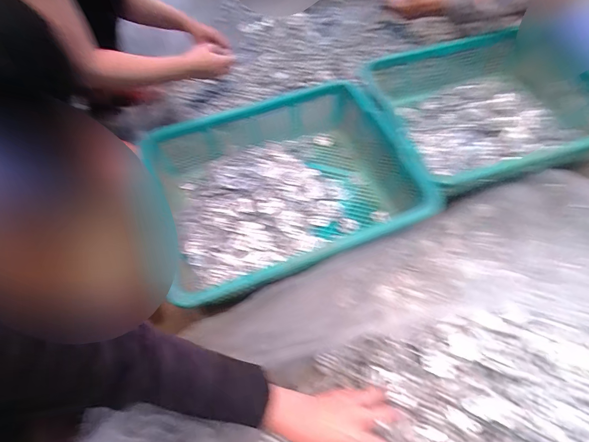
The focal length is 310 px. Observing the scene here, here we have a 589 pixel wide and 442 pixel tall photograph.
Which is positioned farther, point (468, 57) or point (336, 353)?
point (468, 57)

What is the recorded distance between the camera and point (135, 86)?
2.307ft

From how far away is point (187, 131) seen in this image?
2.148 feet

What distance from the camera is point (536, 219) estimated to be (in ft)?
2.04

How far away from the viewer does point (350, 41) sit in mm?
937

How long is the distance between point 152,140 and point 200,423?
537 mm

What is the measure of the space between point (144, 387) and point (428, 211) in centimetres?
48.2

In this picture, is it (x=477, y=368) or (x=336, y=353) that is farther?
(x=336, y=353)

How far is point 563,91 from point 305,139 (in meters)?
0.66

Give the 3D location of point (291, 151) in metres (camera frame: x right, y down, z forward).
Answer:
(-0.006, -0.162, 0.717)

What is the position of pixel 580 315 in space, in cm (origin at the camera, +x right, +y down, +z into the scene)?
(41.3, 13.7, 44.2)

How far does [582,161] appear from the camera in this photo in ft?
2.26

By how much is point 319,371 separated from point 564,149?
24.38 inches

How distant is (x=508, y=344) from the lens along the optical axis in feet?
1.37

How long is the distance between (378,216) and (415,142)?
0.741 ft

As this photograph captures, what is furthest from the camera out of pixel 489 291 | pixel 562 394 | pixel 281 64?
pixel 281 64

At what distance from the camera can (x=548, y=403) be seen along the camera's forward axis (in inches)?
14.55

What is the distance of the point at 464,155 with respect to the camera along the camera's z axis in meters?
0.68

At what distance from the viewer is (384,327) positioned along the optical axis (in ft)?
1.54

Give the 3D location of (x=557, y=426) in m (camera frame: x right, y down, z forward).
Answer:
(0.302, 0.237, 0.352)

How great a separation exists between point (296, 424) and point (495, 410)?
9.72 inches

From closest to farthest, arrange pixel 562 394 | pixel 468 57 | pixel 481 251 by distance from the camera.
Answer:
pixel 562 394 → pixel 481 251 → pixel 468 57

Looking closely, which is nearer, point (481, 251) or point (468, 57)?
point (481, 251)
